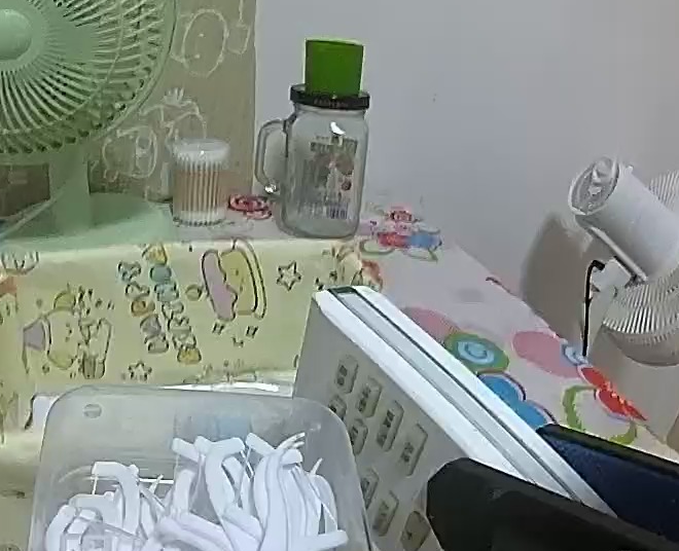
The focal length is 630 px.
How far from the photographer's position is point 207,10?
0.608 meters

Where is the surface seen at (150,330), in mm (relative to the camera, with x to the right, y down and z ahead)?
(-102, 29, 331)

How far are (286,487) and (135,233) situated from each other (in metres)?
0.462

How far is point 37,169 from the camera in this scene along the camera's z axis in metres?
0.593

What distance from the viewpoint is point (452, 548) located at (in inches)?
4.17

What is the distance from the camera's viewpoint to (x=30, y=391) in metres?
0.314

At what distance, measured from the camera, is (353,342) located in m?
0.141

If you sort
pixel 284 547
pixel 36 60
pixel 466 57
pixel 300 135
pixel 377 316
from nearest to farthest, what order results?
pixel 284 547 → pixel 377 316 → pixel 36 60 → pixel 300 135 → pixel 466 57

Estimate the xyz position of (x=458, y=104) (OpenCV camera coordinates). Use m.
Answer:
(0.156, -0.221, 0.780)

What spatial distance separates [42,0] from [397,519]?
37.1 cm

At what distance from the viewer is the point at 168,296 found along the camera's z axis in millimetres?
329

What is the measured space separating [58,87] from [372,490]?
0.357m

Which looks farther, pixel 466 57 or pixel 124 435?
pixel 466 57

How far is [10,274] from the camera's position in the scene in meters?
0.295

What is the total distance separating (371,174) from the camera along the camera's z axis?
77.3 cm

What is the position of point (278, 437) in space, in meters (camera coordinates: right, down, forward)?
(-0.011, 0.030, 0.114)

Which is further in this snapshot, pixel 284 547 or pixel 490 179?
pixel 490 179

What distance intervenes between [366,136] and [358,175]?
3.8 cm

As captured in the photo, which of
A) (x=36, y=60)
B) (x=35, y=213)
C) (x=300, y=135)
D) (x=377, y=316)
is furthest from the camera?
(x=300, y=135)

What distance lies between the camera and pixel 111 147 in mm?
624

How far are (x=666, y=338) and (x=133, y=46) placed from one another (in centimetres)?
68.6

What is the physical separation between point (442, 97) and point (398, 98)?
0.208 ft

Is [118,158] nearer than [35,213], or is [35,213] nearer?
[35,213]
